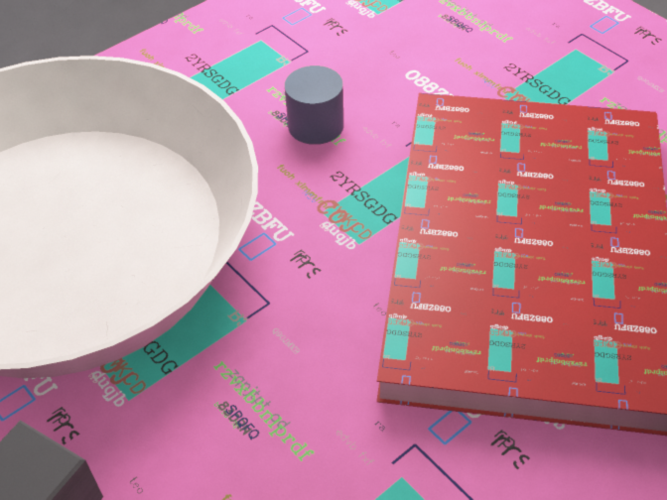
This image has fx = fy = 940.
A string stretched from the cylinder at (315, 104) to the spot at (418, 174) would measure 8.1 cm.
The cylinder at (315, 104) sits 58.8 cm from the camera.
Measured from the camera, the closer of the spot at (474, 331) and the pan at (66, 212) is the spot at (474, 331).
